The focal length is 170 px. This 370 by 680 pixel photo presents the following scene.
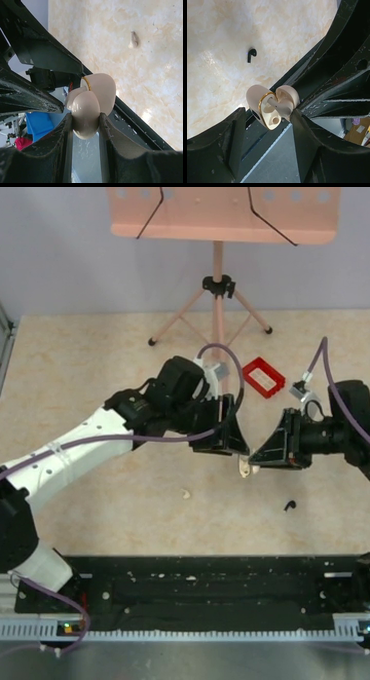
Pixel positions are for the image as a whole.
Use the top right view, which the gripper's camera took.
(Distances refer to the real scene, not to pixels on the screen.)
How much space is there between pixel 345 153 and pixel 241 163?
1.358ft

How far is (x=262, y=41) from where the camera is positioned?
364mm

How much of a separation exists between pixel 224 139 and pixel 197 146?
1.7cm

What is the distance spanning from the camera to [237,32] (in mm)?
312

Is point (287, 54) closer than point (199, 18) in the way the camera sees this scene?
No

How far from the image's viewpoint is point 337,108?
6.74 inches

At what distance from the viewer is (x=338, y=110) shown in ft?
0.564

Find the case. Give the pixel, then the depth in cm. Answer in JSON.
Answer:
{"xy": [268, 114], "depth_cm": 16.3}

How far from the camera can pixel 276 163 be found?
522mm

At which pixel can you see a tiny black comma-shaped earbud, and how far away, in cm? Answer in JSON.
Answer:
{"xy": [251, 54], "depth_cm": 34.2}

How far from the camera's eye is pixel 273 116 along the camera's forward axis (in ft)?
0.558

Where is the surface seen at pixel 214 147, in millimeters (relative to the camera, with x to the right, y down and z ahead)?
(-27, 23, 67)

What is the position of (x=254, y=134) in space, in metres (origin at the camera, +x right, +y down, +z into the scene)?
(-0.062, 0.111, 0.419)

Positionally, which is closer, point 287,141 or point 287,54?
point 287,54

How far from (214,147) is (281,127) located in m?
0.433

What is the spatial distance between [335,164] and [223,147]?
5.1 centimetres

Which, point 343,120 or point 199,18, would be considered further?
point 343,120

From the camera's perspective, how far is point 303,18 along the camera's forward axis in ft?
1.460

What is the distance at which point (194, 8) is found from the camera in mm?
247
